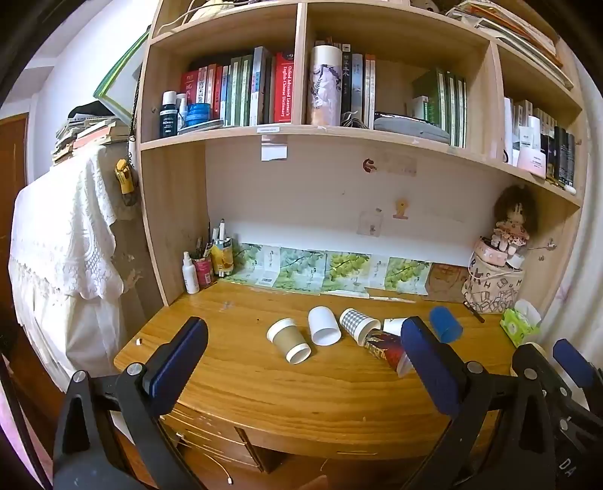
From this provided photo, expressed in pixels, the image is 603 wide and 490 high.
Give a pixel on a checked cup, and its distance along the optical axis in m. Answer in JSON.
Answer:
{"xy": [358, 325], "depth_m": 0.483}

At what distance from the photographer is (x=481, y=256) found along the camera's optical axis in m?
0.569

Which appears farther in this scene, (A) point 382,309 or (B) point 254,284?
(B) point 254,284

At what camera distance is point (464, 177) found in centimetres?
56.4

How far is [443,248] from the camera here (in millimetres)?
664

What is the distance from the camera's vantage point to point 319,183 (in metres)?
0.665

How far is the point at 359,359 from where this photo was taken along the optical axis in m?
0.459

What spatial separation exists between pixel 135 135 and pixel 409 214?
79.2cm

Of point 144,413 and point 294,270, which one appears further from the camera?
point 294,270

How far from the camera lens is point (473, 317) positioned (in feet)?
1.840

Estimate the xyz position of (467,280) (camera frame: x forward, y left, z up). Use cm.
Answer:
(65.7, -58.1, -10.0)

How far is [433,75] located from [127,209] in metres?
0.834

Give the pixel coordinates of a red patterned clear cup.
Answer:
(386,350)

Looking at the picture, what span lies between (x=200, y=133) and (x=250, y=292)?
469 millimetres

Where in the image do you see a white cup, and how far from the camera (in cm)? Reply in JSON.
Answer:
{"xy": [323, 326], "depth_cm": 48.4}

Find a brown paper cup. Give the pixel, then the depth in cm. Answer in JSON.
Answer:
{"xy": [288, 340], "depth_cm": 44.0}

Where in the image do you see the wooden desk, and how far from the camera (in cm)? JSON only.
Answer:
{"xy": [301, 392], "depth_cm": 37.9}

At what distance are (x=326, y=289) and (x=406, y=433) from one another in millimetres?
493

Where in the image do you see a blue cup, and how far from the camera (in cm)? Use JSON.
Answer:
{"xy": [445, 323], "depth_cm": 49.0}

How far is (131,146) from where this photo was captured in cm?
40.4

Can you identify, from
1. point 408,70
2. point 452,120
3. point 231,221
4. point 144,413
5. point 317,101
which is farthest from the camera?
point 231,221

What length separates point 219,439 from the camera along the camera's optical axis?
41.0cm

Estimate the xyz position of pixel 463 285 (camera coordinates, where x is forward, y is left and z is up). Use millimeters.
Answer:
(688, -586, -120)
